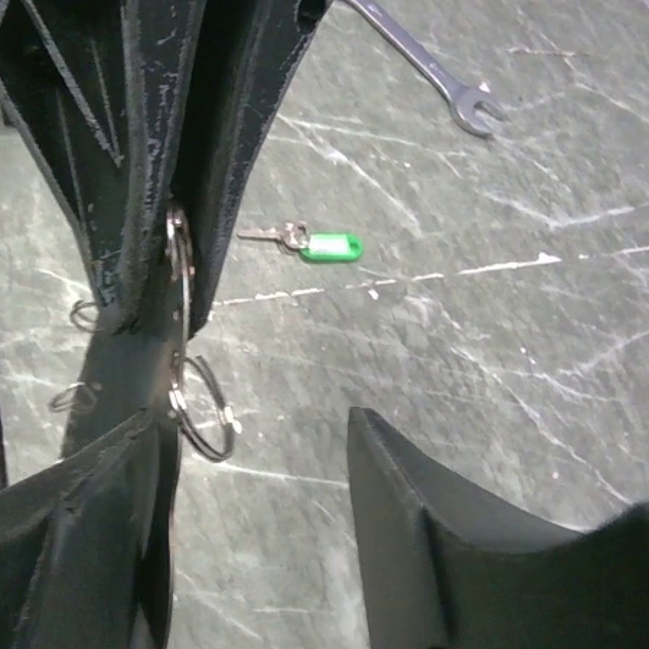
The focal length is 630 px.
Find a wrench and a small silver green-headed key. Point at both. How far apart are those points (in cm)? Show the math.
Wrench: at (468, 100), depth ≈ 54.7 cm
Small silver green-headed key: at (323, 248), depth ≈ 45.0 cm
Gap in the image plane ≈ 19.8 cm
Depth gap = 54.7 - 45.0 = 9.7 cm
Straight-line distance = sqrt(gap in the image plane^2 + depth gap^2) = sqrt(19.8^2 + 9.7^2) = 22.0 cm
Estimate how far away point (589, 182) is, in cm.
55.5
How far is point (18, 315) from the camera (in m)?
0.379
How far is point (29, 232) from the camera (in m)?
0.401
